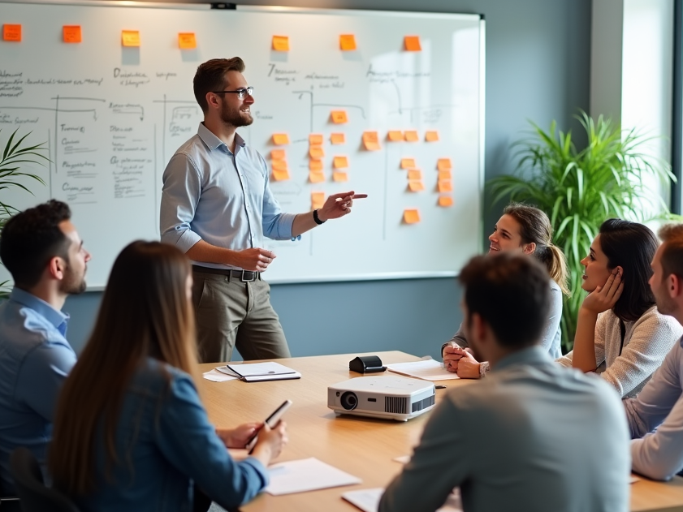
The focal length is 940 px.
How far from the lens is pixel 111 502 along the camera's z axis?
69.4 inches

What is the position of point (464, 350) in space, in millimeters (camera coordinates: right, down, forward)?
(414, 320, 3172)

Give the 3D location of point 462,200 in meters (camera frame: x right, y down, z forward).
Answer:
(0.68, -0.31, 5.30)

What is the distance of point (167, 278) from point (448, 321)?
3.69m

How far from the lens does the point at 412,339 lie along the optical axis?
5293mm

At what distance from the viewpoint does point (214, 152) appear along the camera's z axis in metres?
3.85

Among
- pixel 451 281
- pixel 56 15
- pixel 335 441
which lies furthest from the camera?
pixel 451 281

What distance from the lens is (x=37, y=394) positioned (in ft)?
6.92

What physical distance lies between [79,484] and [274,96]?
3.37 meters

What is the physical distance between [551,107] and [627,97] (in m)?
0.43

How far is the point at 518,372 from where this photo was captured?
1627 millimetres

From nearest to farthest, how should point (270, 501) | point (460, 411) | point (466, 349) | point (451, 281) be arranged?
point (460, 411)
point (270, 501)
point (466, 349)
point (451, 281)

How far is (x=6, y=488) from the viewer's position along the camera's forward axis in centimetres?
227

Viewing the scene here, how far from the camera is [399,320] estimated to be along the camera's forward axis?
17.2 feet

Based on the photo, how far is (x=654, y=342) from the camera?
262cm

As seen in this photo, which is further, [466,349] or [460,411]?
[466,349]

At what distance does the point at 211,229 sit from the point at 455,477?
93.0 inches

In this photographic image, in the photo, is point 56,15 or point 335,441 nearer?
point 335,441

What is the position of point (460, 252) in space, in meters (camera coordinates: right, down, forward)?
(0.68, -0.02, 5.33)

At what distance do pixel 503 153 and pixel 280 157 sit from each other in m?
1.35

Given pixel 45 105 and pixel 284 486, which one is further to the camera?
pixel 45 105

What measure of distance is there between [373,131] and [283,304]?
1.05 metres

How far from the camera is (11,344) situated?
6.95 feet
